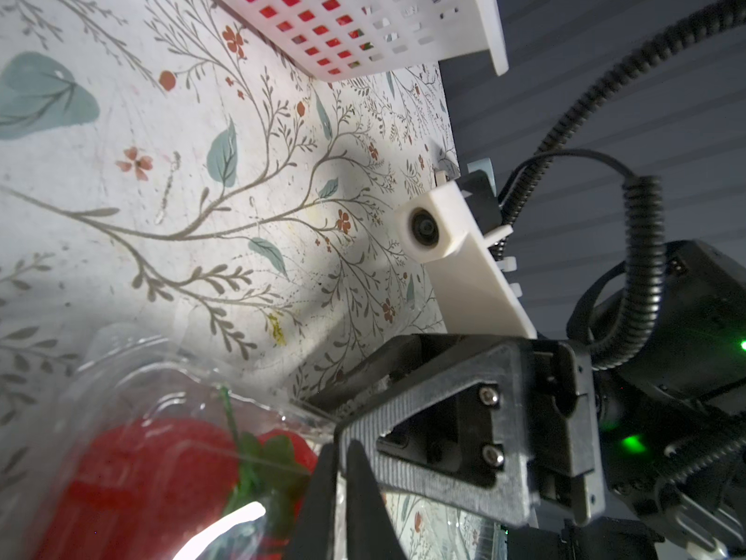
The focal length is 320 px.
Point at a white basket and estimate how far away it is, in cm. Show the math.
Location: (345, 38)
Edges: (270, 39), (503, 39)
Size in pixels = 503 - 270 = 233 px
Real size ≈ 11.3 cm
Depth = focal length * real size / size in pixels = 320 * 11.3 / 233 = 15.5 cm
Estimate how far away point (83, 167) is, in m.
0.094
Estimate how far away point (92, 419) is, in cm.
8.6
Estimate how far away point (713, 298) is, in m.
0.125
